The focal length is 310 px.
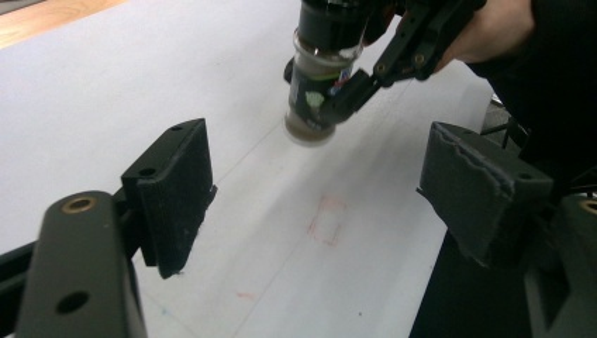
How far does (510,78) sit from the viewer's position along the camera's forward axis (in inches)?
10.15

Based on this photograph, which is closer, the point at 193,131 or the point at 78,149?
the point at 193,131

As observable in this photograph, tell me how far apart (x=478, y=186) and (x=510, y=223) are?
12 mm

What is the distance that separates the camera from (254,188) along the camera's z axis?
0.282 meters

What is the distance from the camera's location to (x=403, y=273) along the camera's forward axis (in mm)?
256

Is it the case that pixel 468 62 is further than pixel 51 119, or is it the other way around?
pixel 51 119

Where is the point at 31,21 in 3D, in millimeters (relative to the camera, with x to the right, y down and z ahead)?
(-341, -188, 389)

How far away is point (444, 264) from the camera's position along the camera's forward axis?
10.47 inches

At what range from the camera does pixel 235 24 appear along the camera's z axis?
432mm

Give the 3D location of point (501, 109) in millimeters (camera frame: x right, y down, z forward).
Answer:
(285, -83, 421)

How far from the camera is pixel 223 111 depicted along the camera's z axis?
1.087 ft

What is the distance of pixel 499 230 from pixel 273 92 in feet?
1.031

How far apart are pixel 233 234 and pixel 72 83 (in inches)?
9.69

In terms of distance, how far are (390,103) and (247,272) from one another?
269 millimetres

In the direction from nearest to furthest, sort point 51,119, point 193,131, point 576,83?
point 193,131, point 576,83, point 51,119

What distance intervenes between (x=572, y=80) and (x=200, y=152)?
1.017 ft

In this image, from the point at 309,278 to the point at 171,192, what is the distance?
18.6 centimetres

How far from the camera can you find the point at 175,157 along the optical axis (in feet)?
0.278

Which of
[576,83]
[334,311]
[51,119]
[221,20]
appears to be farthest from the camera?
[221,20]

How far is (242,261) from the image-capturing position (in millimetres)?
241

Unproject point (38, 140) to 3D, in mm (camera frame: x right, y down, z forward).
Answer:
(-236, -26, 276)

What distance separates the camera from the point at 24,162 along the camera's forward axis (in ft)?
0.857
